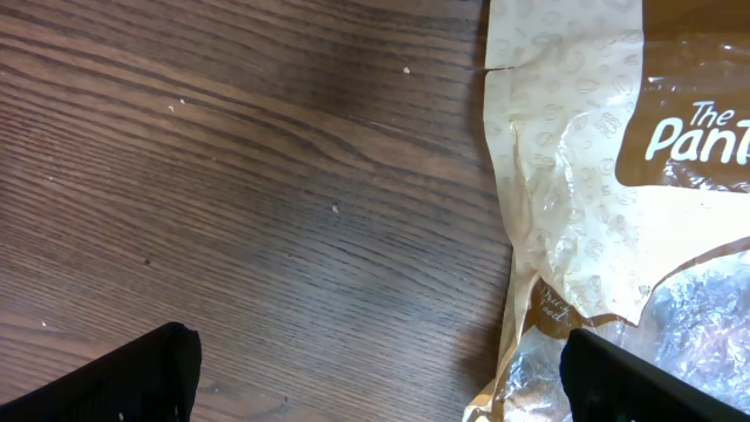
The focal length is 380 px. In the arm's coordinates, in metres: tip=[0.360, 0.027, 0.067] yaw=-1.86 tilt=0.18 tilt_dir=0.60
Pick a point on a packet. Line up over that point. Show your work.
Packet: at (618, 82)
Going straight down, the gripper lands at: (397, 232)
Gap right in the image ≈ 0.065 m
Gap up in the image ≈ 0.063 m
Image right, in the arm's axes = (cos(yaw), sin(yaw)) = (cos(-1.86), sin(-1.86)) = (-0.285, -0.958)
Image up, in the arm's axes = (-sin(yaw), cos(yaw)) = (0.958, -0.285)
Move = gap right * image right + gap up * image up = 0.065 * (-0.285, -0.958) + 0.063 * (0.958, -0.285) = (0.042, -0.080) m
Goal = tip + move = (0.360, 0.027) + (0.042, -0.080) = (0.402, -0.053) m
Distance to move = sqrt(0.042^2 + (-0.080)^2) = 0.090 m
Lined up before the move (within 0.02 m)? 0.090 >= 0.02, so no
